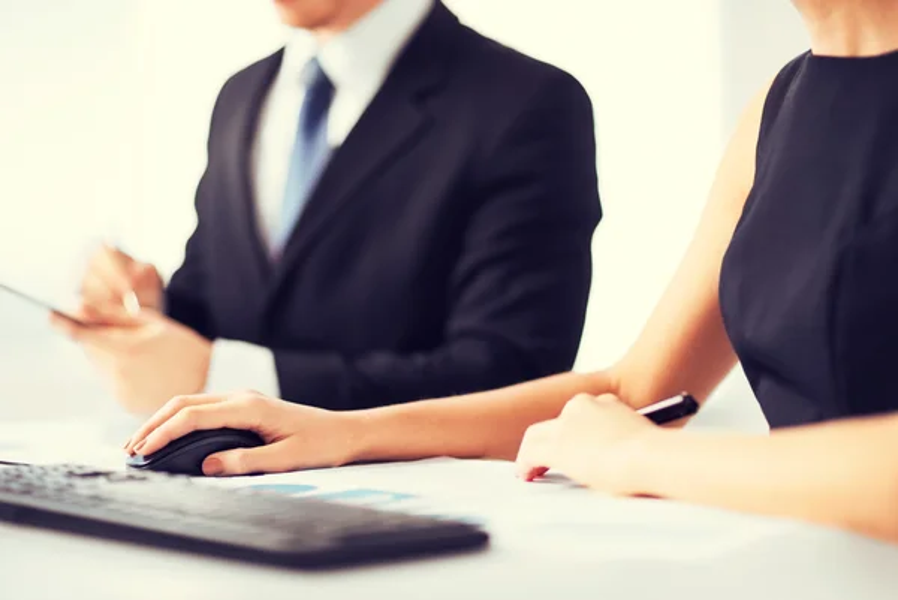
<question>Where along the depth axis is the computer mouse at 193,451, counting from the camera? Measure in metres. Digits only.</question>
<answer>1.27</answer>
<question>What's the camera depth reading for the blue necktie at 306,153? Measure in metres. Digits only.</question>
<answer>2.10</answer>
<question>So how far away from us is the spot at 581,276 in this picture? Measure in metres. Digits only.</question>
<answer>1.98</answer>
<question>Give me the direct distance from the blue necktie at 306,153 to the computer mouse at 193,451. Measure in metres. Digits only.</question>
<answer>0.89</answer>
<question>What's the range from the camera to the spot at 894,377? Measure in metres. Digits only.</question>
<answer>1.31</answer>
<question>ok so the spot at 214,59 and the spot at 461,50, which one is further away from the camera in this shot</question>
<answer>spot at 214,59</answer>
